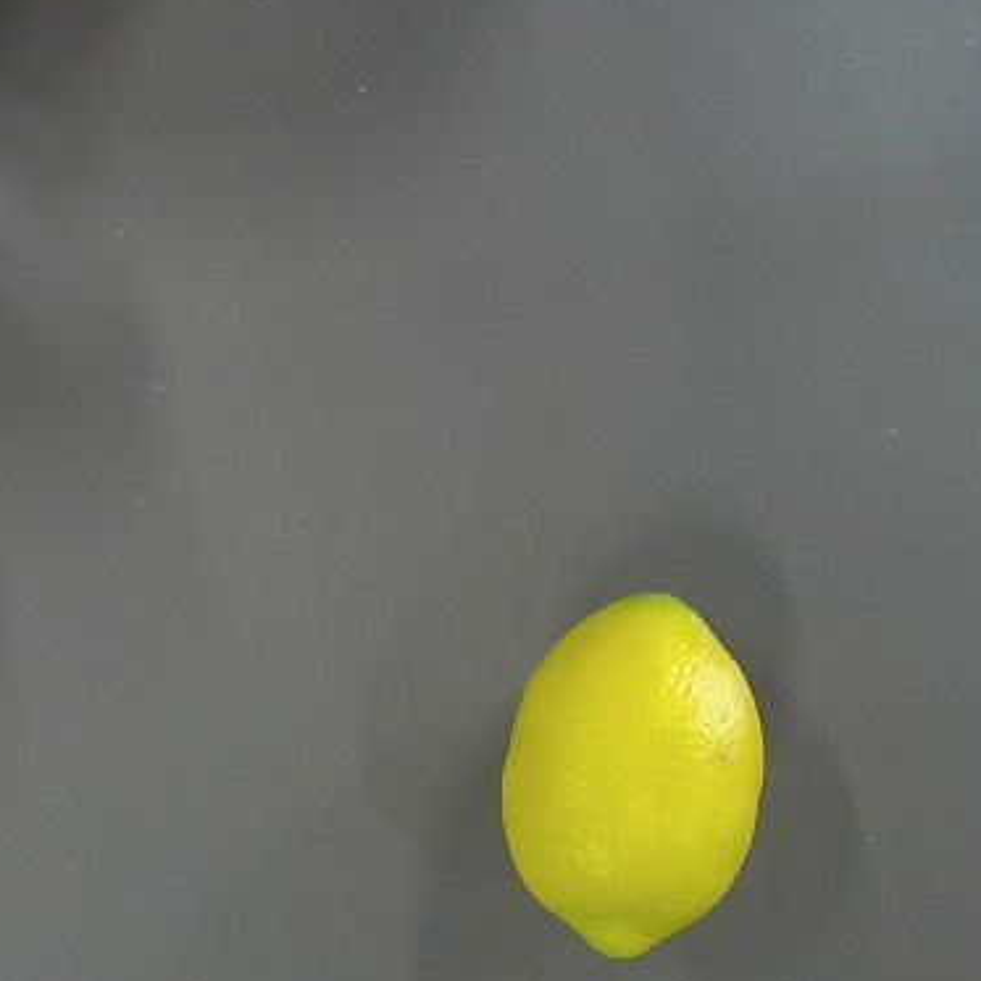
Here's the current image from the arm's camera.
The yellow lemon at <632, 782> width? No need to be exact.

8 cm.

